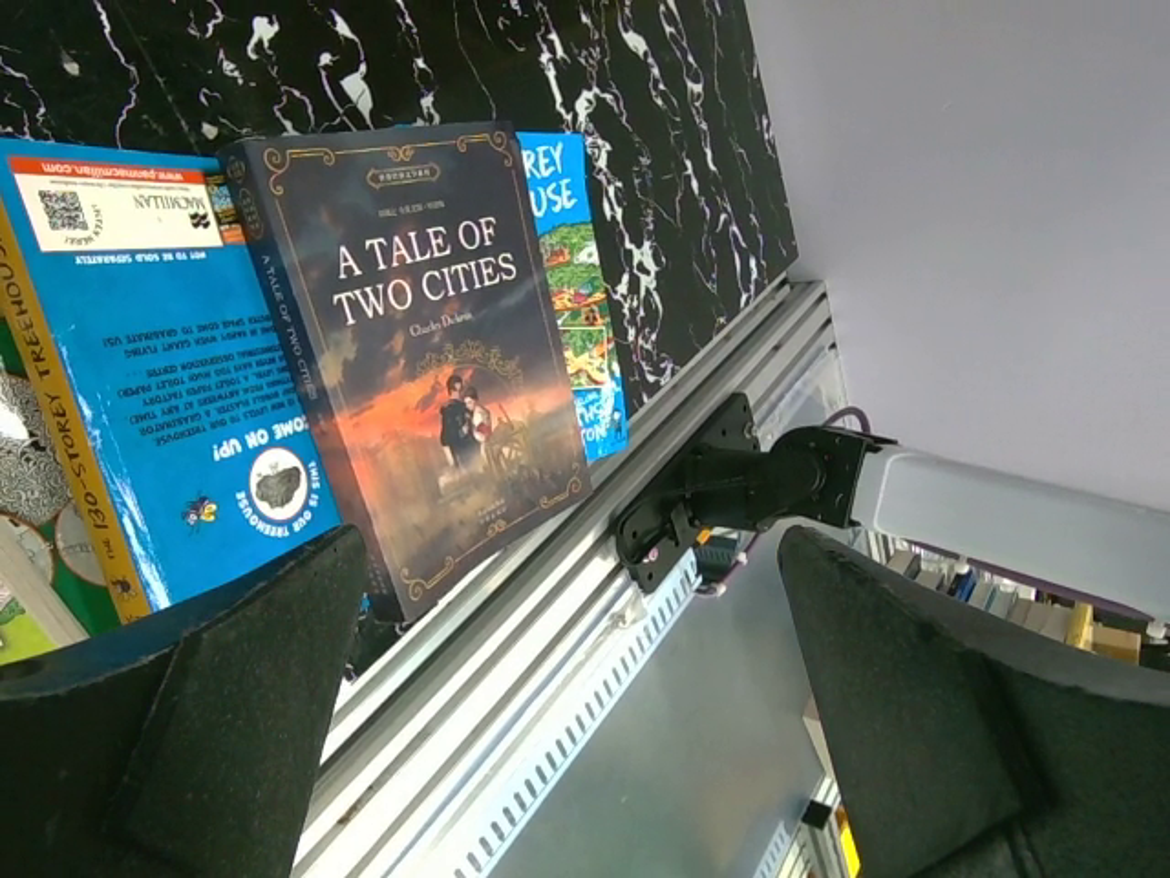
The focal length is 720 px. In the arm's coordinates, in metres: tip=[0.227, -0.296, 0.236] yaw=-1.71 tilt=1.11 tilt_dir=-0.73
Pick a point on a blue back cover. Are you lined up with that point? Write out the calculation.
Blue back cover: pixel (143, 278)
Where the gripper would land, going straight down: (227, 484)
Error right in the picture: about -0.027 m
Error up in the picture: about 0.072 m
Picture right, in the arm's axes = (cos(yaw), sin(yaw)) = (cos(-1.71), sin(-1.71)) = (-0.139, -0.990)
Picture up, in the arm's axes = (-sin(yaw), cos(yaw)) = (0.990, -0.139)
Move = error right * picture right + error up * picture up = -0.027 * (-0.139, -0.990) + 0.072 * (0.990, -0.139) = (0.075, 0.017) m
Goal = tip + move = (0.227, -0.296) + (0.075, 0.017) = (0.302, -0.279) m
Distance to move = sqrt(0.075^2 + 0.017^2) = 0.077 m
Lined up (within 0.02 m)? 0.077 >= 0.02, so no
